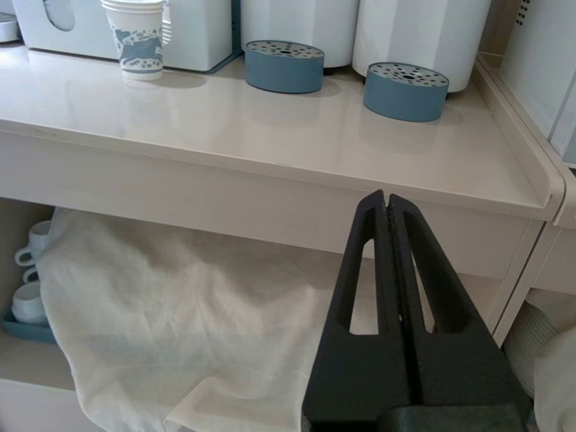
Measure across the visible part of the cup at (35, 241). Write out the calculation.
True size ≈ 10.3 cm
Opposite edges: (20, 266), (48, 221)
Size in the image = √((48 - 20)² + (266 - 221)²) = 53 px
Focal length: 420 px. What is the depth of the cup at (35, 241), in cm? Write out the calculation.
Distance = focal length · true size / size in the image = 420 · 10.3 / 53 = 81.6 cm
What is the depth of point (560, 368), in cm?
66.8
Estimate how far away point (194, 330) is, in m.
0.71
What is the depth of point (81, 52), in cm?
62.5
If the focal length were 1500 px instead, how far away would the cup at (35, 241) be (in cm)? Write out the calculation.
Distance = focal length · true size / size in the image = 1500 · 10.3 / 53 = 291.5 cm
